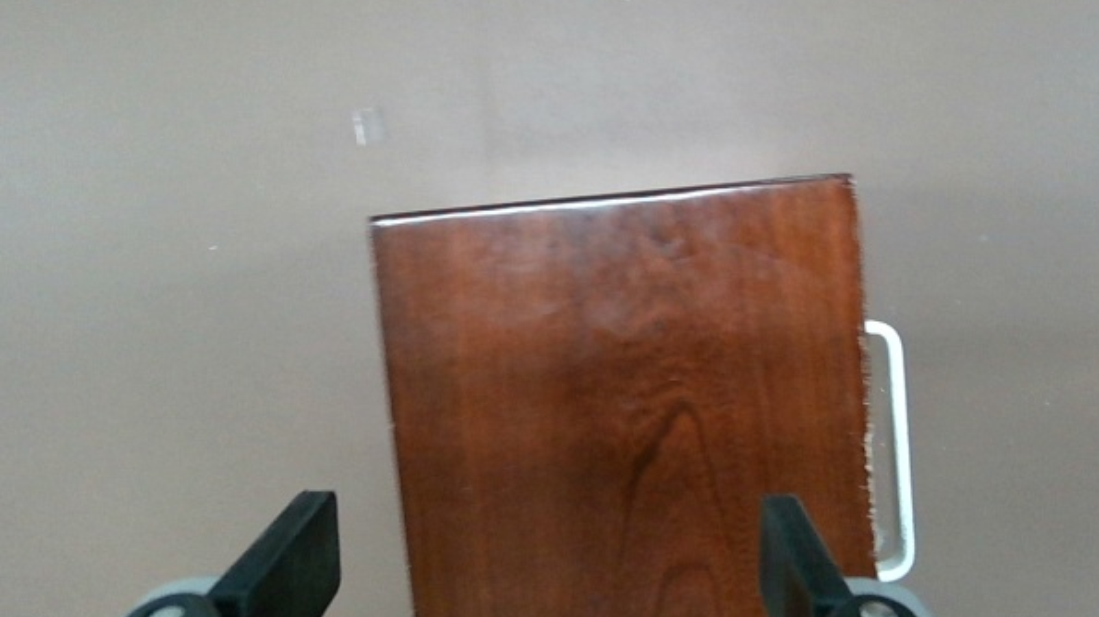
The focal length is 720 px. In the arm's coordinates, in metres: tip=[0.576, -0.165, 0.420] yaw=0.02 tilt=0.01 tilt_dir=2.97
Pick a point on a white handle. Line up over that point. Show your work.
White handle: pixel (905, 558)
Where the gripper would land: (583, 332)
Gap right in the picture ≈ 0.210 m
Gap up in the picture ≈ -0.179 m
Picture right, in the arm's axes = (cos(yaw), sin(yaw)) = (cos(0.02), sin(0.02)) = (1.000, 0.020)
Picture up, in the arm's axes = (-sin(yaw), cos(yaw)) = (-0.020, 1.000)
Move = gap right · picture right + gap up · picture up = 0.210 · (1.000, 0.020) + (-0.179) · (-0.020, 1.000) = (0.214, -0.175) m
Goal = tip + move = (0.576, -0.165) + (0.214, -0.175) = (0.790, -0.340) m
Distance to move = √(0.214² + (-0.175)²) = 0.276 m
Already lined up (within 0.02 m)? 0.276 ≥ 0.02, so no
